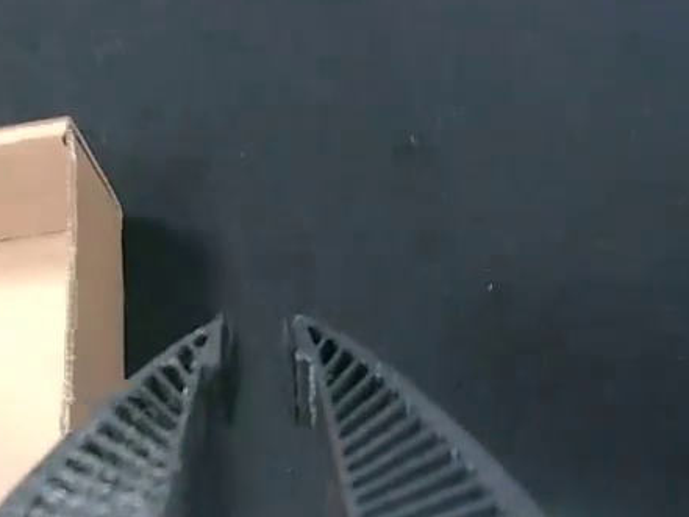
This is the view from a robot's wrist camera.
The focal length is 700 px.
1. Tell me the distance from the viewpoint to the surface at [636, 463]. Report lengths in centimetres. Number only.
20.5
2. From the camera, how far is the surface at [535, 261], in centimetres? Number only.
24.0
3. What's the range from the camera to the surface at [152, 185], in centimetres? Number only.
26.6
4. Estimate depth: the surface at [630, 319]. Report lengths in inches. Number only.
8.9
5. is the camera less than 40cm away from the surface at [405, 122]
Yep.
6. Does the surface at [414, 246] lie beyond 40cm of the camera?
Nope.
